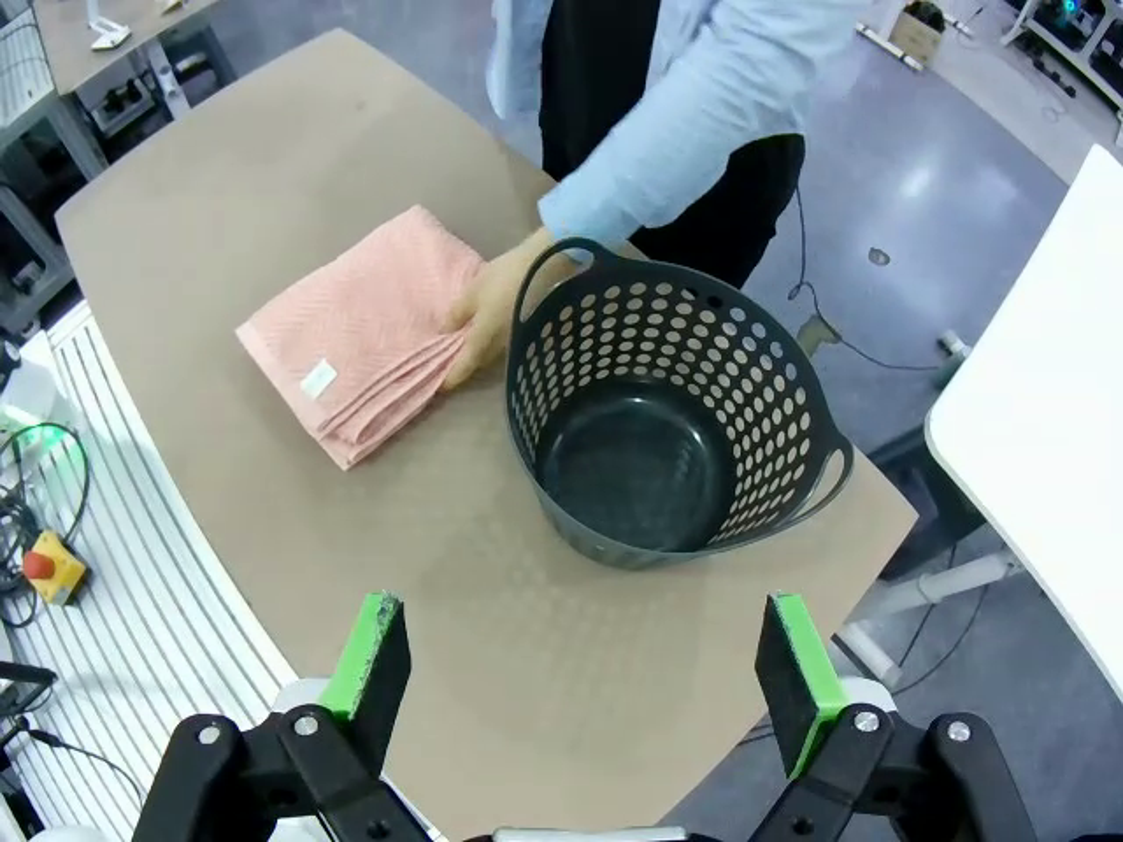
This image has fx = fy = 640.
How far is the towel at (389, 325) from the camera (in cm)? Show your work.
Actual span ≈ 25.5 cm
Edges: (287, 401), (480, 258)
Span in pixels = √((480 - 287)² + (401 - 258)²) = 240 px
Distance = focal length · actual span / span in pixels = 640 · 25.5 / 240 = 68.0 cm
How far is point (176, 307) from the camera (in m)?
0.701
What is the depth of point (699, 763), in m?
0.543
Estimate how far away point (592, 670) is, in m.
0.572
